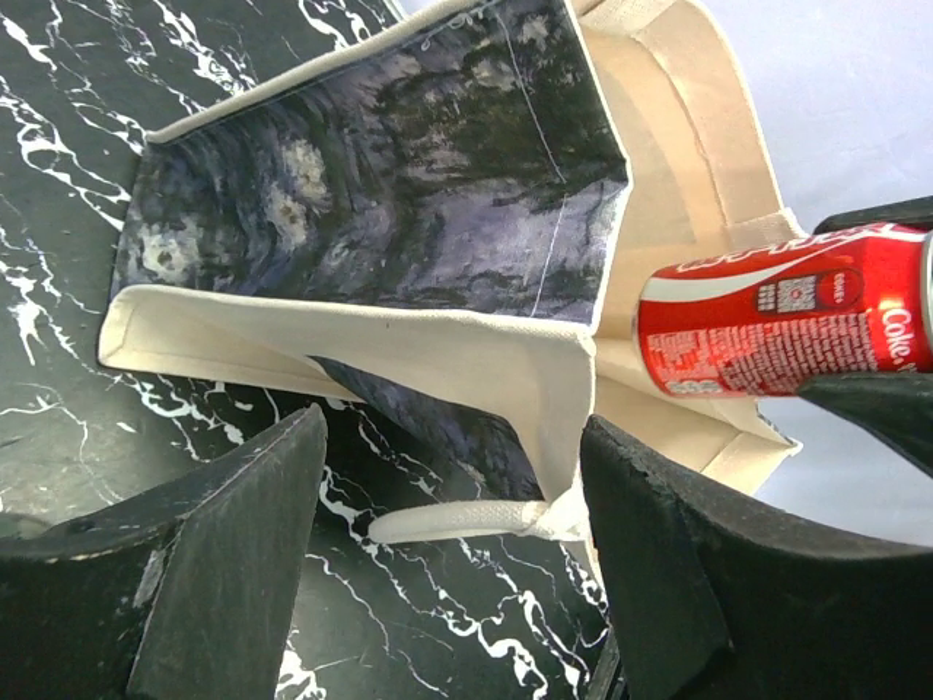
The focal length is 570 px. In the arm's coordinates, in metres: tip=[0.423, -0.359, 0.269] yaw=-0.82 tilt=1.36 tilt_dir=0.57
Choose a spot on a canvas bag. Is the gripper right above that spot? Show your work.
Canvas bag: pixel (438, 358)
Where the gripper would land: (169, 523)
Error right in the picture ≈ 0.044 m
Error up in the picture ≈ 0.053 m
Picture right, in the arm's axes = (cos(yaw), sin(yaw)) = (cos(-0.82), sin(-0.82)) = (0.682, -0.731)
Picture up, in the arm's axes = (-sin(yaw), cos(yaw)) = (0.731, 0.682)
Move = error right * picture right + error up * picture up = 0.044 * (0.682, -0.731) + 0.053 * (0.731, 0.682) = (0.069, 0.004) m
Target = tip + move = (0.423, -0.359) + (0.069, 0.004) = (0.492, -0.355) m
Distance to move = sqrt(0.069^2 + 0.004^2) = 0.069 m
Lined up (within 0.02 m)? 0.069 >= 0.02, so no
